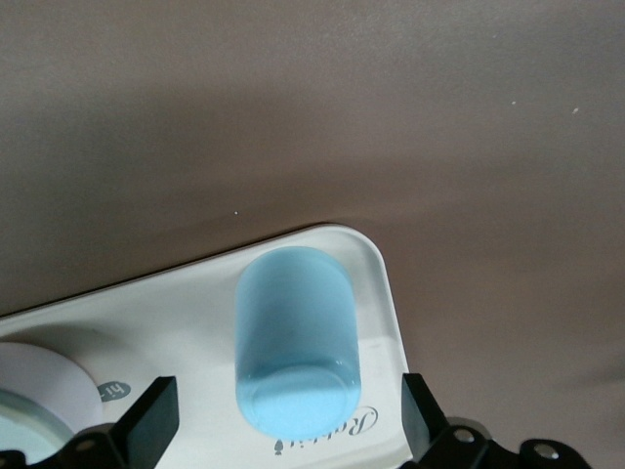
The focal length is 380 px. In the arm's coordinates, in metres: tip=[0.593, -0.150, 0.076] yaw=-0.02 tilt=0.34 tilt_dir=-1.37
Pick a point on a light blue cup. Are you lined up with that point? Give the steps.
Light blue cup: pixel (298, 368)
Spot straight below the gripper: (291, 381)
Error right in the picture ~ 0.004 m
Error up in the picture ~ 0.009 m
Picture right, in the arm's axes = (cos(yaw), sin(yaw)) = (cos(-0.02), sin(-0.02)) = (1.000, -0.020)
Picture up, in the arm's axes = (-sin(yaw), cos(yaw)) = (0.020, 1.000)
Move = error right * picture right + error up * picture up = 0.004 * (1.000, -0.020) + 0.009 * (0.020, 1.000) = (0.004, 0.009) m
New position = tip + move = (0.593, -0.150) + (0.004, 0.009) = (0.597, -0.141) m
Distance to move = sqrt(0.004**2 + 0.009**2) = 0.010 m
Lined up (within 0.02 m)? 0.010 < 0.02, so yes
